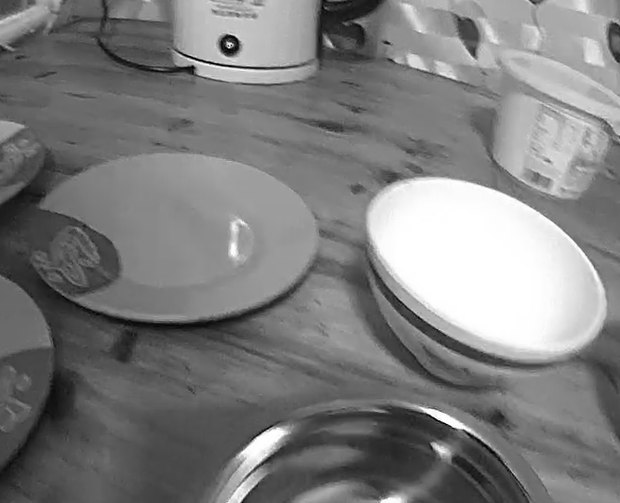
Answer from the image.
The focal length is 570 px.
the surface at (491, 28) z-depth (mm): 631
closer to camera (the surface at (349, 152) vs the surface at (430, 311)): surface at (430, 311)
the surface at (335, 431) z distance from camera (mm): 189
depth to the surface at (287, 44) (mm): 507
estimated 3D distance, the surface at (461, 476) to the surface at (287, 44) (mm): 422
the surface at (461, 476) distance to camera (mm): 188
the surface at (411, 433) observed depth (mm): 193
